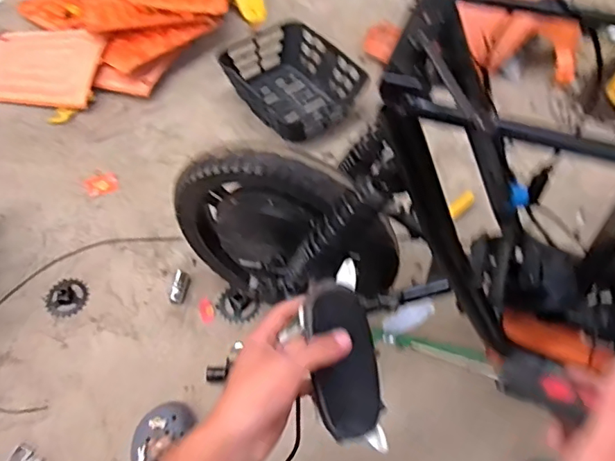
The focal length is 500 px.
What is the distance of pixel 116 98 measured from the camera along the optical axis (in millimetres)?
1327

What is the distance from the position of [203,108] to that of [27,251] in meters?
0.580

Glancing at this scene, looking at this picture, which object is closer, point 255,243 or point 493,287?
point 493,287

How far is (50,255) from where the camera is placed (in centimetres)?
105.4

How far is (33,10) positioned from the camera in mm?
1516

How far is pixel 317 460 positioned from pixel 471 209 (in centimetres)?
63.5

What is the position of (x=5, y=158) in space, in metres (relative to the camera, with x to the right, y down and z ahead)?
(-0.753, -0.180, 1.208)

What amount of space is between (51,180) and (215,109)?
17.91 inches

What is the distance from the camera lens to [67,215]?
3.646 ft

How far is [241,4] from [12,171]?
0.842m

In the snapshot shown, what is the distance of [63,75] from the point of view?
1323mm

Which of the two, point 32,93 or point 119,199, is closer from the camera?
point 119,199

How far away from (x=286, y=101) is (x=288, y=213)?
0.666 meters

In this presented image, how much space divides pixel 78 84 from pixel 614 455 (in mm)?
1379

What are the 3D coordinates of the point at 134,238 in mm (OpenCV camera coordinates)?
(-396, 18, 1117)

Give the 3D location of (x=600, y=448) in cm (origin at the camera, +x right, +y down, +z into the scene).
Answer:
(19.6, 14.8, 34.8)

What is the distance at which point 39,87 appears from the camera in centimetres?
131.0

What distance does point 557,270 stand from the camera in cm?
71.1

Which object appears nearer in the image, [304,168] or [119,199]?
[304,168]

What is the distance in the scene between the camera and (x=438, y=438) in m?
0.858

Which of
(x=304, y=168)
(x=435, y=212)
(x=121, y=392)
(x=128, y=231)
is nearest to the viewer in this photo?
(x=435, y=212)

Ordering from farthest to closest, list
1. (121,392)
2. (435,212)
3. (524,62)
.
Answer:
1. (524,62)
2. (121,392)
3. (435,212)

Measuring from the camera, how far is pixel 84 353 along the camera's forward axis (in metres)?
0.943
